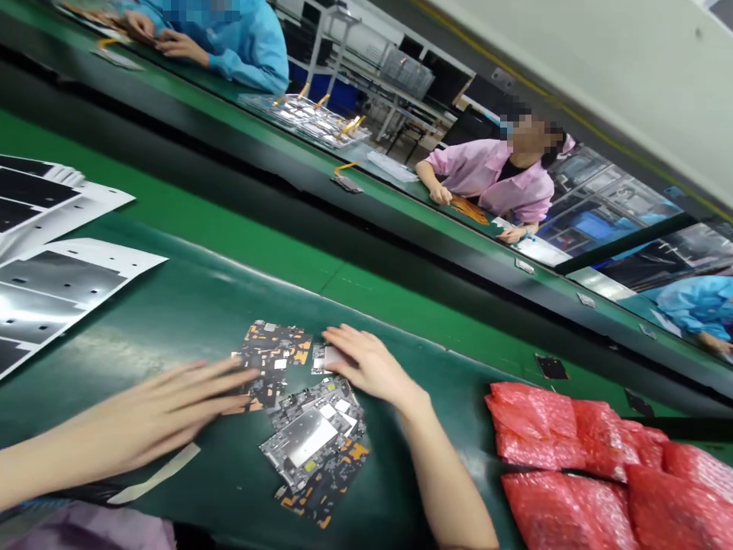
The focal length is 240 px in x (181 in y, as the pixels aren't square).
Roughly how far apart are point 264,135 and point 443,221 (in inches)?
25.97

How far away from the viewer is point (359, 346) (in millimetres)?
334

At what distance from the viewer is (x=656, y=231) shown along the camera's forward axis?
79.0 cm

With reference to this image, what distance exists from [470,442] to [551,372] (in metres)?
0.337

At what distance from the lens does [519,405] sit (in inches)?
15.65

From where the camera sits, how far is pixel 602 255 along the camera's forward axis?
0.906 m

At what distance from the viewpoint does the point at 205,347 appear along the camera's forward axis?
33.9cm

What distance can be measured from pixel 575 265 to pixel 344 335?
1078 millimetres

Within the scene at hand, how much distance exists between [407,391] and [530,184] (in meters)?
1.132

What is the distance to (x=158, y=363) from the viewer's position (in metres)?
0.310

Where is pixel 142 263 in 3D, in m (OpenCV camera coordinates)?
(-0.315, -0.022, 0.366)

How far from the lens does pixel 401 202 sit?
2.647 ft

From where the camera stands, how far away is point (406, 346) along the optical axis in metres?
0.443

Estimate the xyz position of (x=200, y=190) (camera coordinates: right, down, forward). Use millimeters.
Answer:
(-325, -222, 506)

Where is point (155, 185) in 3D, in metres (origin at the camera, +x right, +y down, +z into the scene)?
(-0.391, -0.221, 0.482)

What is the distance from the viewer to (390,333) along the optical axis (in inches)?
17.62

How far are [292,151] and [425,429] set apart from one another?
935 mm
